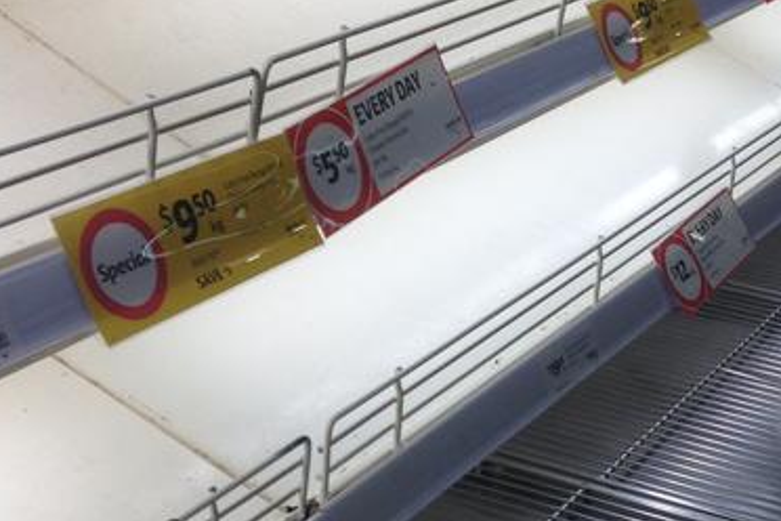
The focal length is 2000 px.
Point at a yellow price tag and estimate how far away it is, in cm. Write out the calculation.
Location: (187, 236)
Opposite edges: (76, 282), (299, 188)
Span in the image = sqrt((299 - 76)**2 + (282 - 188)**2) = 242 px
Physical span ~ 12.7 cm
Depth = focal length * physical span / span in the image = 2000 * 12.7 / 242 = 105.0 cm
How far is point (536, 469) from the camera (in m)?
1.569
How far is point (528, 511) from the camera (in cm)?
151.2
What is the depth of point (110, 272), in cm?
100.2
